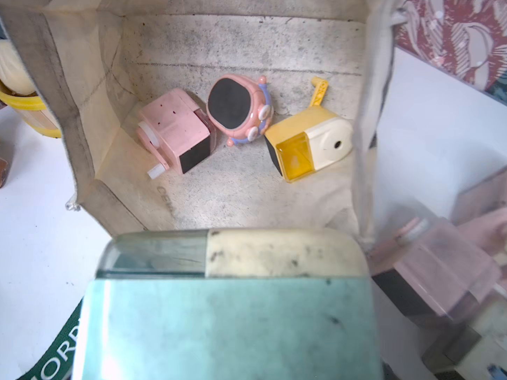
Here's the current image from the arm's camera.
[request] Before I do anything, I need to know how wide the pink sharpener at column 177, row 130 is. (in mm) A rough figure will do. Tell me briefly.
[reply] It's about 79 mm across.
